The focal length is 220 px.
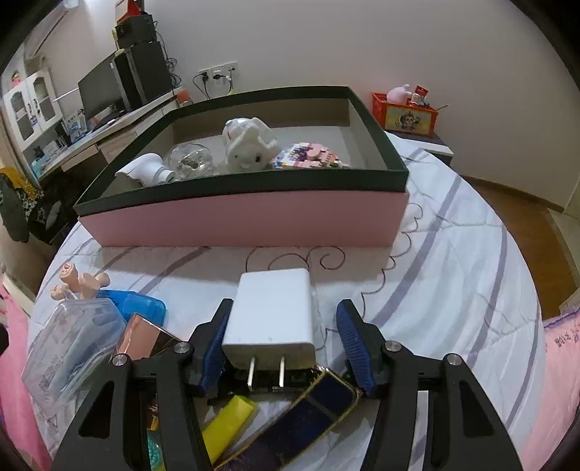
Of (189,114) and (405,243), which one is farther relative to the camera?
(189,114)

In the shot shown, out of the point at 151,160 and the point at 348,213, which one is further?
the point at 151,160

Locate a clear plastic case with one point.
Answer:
(73,341)

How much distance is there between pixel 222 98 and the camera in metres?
0.264

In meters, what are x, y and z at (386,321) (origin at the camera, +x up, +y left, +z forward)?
(-0.040, -0.055, 0.109)

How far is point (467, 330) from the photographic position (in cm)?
9.3

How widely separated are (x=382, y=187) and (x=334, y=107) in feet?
0.719

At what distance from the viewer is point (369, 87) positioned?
3.020ft

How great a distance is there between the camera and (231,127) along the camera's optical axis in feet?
0.624

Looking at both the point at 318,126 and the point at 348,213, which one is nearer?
the point at 348,213

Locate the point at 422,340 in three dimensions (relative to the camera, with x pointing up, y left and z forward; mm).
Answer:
(-50, -74, 98)

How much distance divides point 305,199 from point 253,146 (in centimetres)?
9.5

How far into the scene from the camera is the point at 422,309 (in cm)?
10.9

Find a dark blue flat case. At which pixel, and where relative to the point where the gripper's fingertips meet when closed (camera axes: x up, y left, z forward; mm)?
[308,417], offset (-30, -8, -60)

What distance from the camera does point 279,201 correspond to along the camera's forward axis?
0.121 meters

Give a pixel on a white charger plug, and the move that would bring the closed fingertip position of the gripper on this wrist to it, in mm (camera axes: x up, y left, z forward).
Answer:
(272, 315), offset (7, 7, -36)

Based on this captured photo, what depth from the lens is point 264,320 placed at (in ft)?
0.299

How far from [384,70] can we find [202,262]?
131.0 centimetres

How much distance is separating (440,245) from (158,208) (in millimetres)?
199

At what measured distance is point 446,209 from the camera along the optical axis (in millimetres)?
153

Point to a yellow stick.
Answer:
[227, 424]

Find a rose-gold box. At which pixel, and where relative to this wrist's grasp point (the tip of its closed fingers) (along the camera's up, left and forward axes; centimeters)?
(145, 337), offset (-0.4, 6.5, -4.7)
